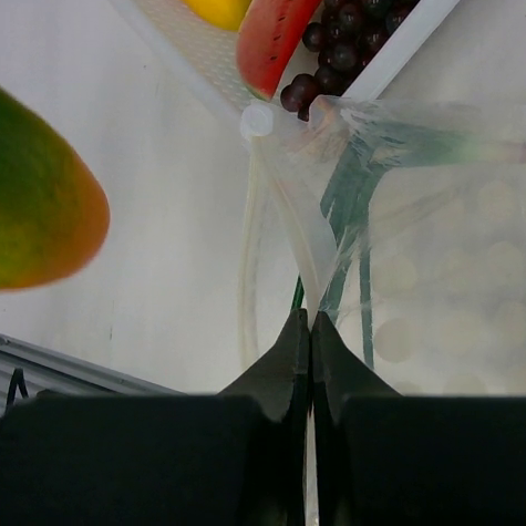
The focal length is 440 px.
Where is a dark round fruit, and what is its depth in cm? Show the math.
Location: (344, 58)
Endpoints: (344, 42), (344, 71)
Apparent span = 71 - 42 = 29 px
Physical span ≈ 1.9 cm
Depth = focal length * physical span / apparent span = 440 * 1.9 / 29 = 28.8 cm
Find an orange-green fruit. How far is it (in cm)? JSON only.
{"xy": [31, 204], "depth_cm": 14.9}
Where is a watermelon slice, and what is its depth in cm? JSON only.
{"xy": [275, 21], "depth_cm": 31.3}
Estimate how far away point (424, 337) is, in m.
0.317
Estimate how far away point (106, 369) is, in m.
0.504
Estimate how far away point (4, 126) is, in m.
0.141
